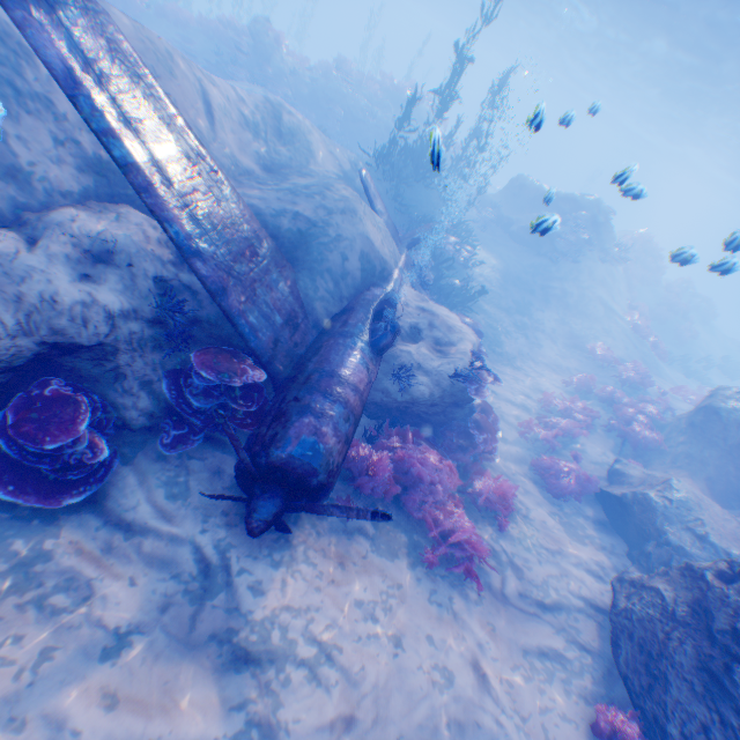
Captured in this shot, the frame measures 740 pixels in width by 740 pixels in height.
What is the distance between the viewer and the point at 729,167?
3800cm

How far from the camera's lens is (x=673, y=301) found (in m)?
27.0

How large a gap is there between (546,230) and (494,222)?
18710 millimetres

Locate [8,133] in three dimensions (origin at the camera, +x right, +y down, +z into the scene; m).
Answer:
(-5.44, -3.56, 5.57)

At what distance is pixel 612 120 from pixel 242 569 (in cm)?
6810

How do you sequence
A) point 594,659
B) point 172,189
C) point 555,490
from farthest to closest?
point 555,490, point 594,659, point 172,189

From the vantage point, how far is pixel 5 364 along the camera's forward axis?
4.29 meters

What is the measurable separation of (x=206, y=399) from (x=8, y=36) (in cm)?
628

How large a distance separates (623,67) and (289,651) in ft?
140

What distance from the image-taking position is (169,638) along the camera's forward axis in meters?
4.21

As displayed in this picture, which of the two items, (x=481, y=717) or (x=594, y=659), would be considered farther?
(x=594, y=659)

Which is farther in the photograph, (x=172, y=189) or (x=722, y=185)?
(x=722, y=185)

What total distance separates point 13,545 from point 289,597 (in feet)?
10.6

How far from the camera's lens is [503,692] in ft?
17.7

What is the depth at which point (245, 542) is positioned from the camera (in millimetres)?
5352

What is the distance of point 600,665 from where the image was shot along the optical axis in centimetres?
612

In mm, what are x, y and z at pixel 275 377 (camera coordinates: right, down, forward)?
(-1664, 133, 6535)

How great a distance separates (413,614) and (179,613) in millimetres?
3333

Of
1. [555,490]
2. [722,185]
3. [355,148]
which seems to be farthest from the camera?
[722,185]

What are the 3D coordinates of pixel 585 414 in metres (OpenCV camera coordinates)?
(7.92, 1.64, 13.59)

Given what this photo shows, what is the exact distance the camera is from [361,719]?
14.6 ft

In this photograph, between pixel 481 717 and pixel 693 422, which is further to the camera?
pixel 693 422

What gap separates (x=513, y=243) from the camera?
22.4 metres
